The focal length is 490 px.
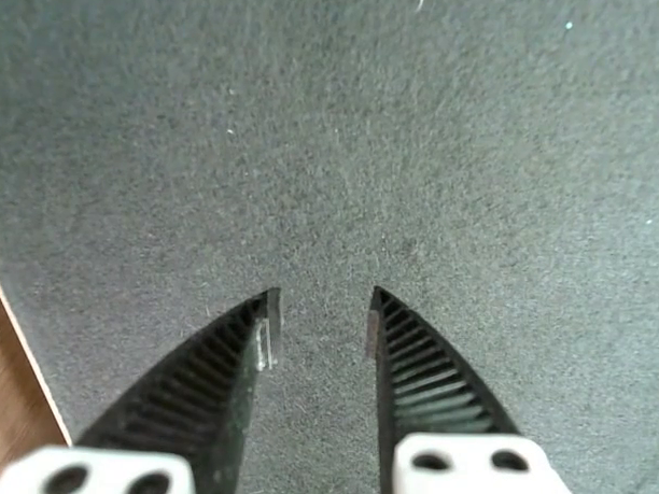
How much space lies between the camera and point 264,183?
0.170m

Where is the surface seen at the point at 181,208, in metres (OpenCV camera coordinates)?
(-0.053, -0.014, 0.174)

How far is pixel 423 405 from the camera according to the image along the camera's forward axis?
0.088 m

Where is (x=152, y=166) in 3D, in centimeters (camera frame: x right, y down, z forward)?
(-6.1, -2.8, 16.7)

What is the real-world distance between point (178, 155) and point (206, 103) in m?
0.021

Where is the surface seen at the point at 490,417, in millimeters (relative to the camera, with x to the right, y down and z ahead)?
(28, 29, 86)

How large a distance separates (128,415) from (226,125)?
102mm

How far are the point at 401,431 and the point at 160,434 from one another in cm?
4.1

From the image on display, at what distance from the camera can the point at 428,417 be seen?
0.280 feet

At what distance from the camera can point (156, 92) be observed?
6.11 inches

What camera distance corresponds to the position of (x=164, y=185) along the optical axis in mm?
170

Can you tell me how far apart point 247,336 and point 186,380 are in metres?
0.020

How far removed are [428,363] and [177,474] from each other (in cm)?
5.0

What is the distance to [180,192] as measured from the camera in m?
0.171

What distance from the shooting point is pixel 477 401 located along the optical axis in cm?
8.9

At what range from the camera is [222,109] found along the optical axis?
158 mm

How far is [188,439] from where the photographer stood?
84 mm
